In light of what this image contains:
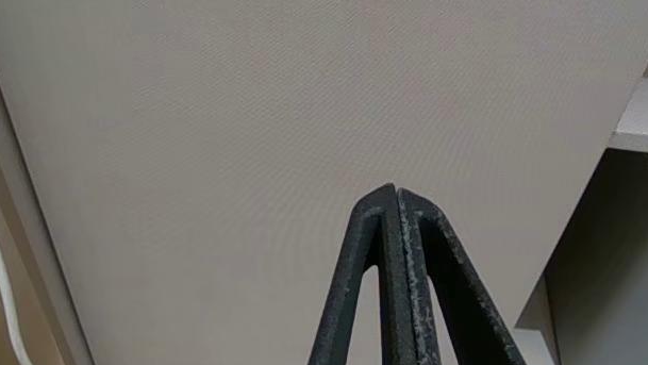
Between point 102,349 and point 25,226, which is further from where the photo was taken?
point 102,349

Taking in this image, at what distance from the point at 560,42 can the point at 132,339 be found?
1.717 ft

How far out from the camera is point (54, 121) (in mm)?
497

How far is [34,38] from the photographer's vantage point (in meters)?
0.444

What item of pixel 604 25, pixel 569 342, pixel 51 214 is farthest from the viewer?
pixel 569 342

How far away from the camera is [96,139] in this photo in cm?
51.3

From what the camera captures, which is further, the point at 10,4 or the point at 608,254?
the point at 608,254

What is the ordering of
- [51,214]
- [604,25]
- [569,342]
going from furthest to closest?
[569,342]
[51,214]
[604,25]

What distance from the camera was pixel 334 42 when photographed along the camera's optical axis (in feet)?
1.452

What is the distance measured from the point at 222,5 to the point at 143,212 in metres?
0.212

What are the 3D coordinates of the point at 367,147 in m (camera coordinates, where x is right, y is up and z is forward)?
(0.031, 0.024, 0.502)

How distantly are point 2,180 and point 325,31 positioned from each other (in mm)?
247

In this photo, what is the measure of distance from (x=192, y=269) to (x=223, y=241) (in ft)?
0.185

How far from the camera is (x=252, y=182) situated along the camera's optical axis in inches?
21.22

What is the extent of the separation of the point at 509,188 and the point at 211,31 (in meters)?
0.240

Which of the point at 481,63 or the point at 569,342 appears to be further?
the point at 569,342

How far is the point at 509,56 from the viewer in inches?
17.21

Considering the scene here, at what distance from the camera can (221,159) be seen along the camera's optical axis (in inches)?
20.61

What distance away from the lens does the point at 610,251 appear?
0.735 metres

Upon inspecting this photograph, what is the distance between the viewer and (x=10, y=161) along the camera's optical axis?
49.9 cm

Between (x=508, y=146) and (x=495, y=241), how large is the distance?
102 mm

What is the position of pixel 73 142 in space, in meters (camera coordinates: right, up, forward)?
(-0.182, 0.029, 0.514)

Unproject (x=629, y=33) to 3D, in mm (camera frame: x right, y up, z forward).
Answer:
(181, 88, 417)
